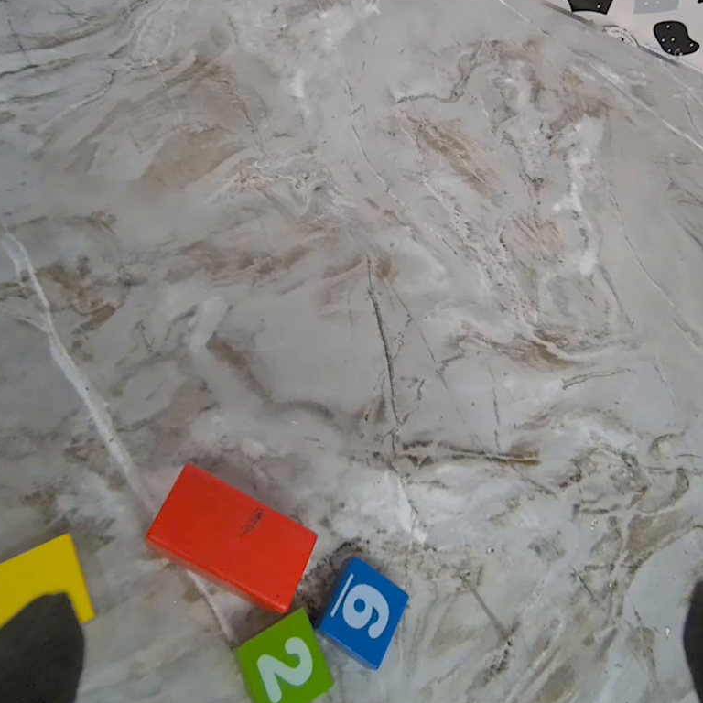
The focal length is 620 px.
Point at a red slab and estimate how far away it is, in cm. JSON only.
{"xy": [217, 530], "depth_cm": 24.2}
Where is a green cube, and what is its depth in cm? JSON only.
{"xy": [284, 667], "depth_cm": 24.3}
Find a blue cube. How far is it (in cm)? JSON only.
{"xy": [370, 602], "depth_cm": 26.3}
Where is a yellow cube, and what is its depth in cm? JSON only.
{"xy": [40, 572], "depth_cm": 22.9}
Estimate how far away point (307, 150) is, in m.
0.373
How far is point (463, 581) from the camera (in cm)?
29.4
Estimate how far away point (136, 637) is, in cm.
24.3
